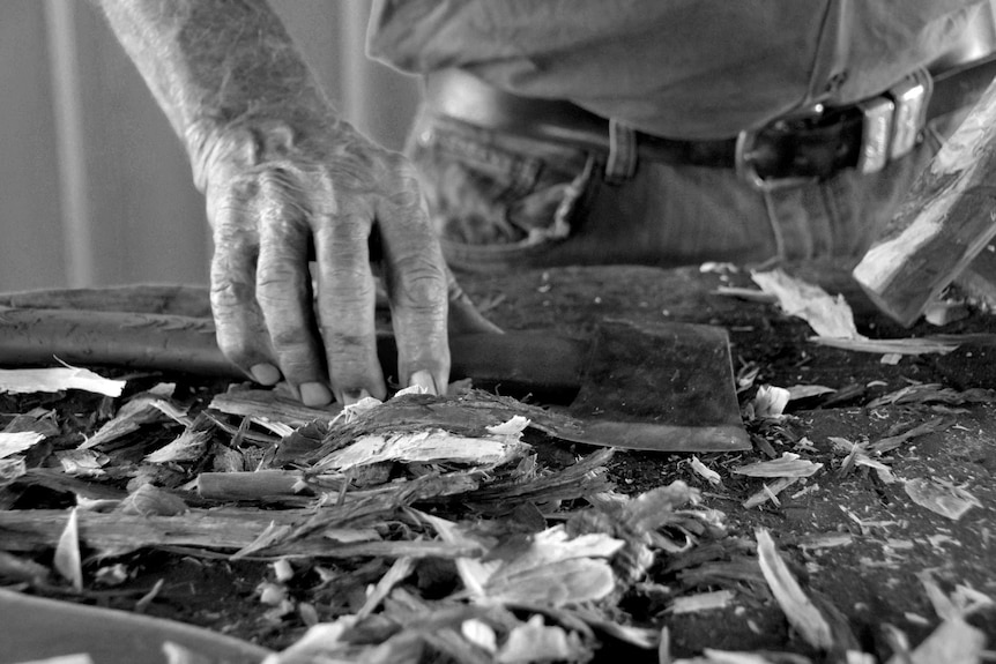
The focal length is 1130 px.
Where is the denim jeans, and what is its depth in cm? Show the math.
Location: (638, 210)
Opposite edges: (425, 192), (887, 219)
Size in the image = √((887 − 425)² + (219 − 192)²) = 463 px
Real size ≈ 36.5 cm
Distance from the camera = focal length × real size / size in the image = 1130 × 36.5 / 463 = 89.1 cm
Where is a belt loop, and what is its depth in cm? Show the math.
Location: (621, 153)
Opposite edges: (619, 183), (621, 122)
Size in the image = √((621 − 619)² + (183 − 122)²) = 61 px
Real size ≈ 4.5 cm
Distance from the camera = focal length × real size / size in the image = 1130 × 4.5 / 61 = 83.4 cm
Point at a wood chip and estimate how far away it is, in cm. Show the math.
Location: (792, 595)
Opposite edges: (756, 532), (825, 649)
Size in the image = √((825 − 756)² + (649 − 532)²) = 136 px
Real size ≈ 5.6 cm
Distance from the camera = focal length × real size / size in the image = 1130 × 5.6 / 136 = 46.5 cm
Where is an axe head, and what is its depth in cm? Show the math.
Location: (622, 381)
Opposite edges: (453, 351), (737, 404)
Size in the image = √((737 − 453)² + (404 − 351)²) = 289 px
Real size ≈ 16.0 cm
Distance from the camera = focal length × real size / size in the image = 1130 × 16.0 / 289 = 62.6 cm
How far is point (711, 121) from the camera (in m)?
0.813
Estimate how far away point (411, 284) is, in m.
0.629
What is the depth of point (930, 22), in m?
0.793
